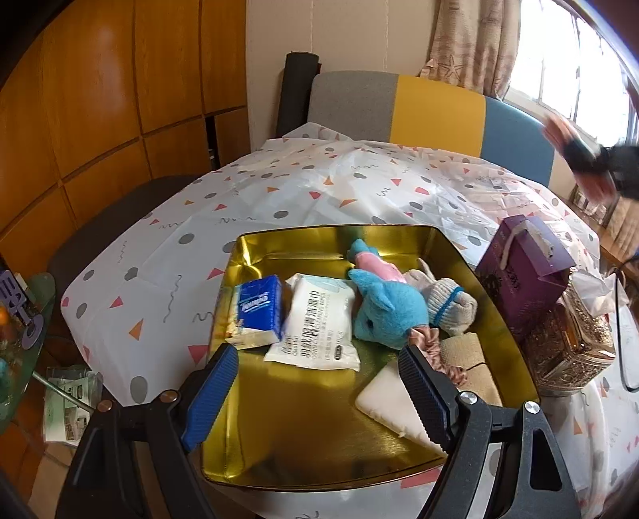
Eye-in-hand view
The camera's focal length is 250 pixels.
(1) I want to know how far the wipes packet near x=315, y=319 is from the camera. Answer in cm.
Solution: Estimated at 22 centimetres.
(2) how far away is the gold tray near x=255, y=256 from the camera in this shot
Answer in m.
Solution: 0.33 metres, roughly.
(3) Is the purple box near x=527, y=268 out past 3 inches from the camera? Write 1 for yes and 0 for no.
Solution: 1
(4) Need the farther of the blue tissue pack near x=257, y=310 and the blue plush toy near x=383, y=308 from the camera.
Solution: It's the blue tissue pack.
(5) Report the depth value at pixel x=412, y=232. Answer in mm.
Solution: The camera is 322 millimetres from pixel x=412, y=232.
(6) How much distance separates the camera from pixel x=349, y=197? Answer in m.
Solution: Approximately 0.45 metres.
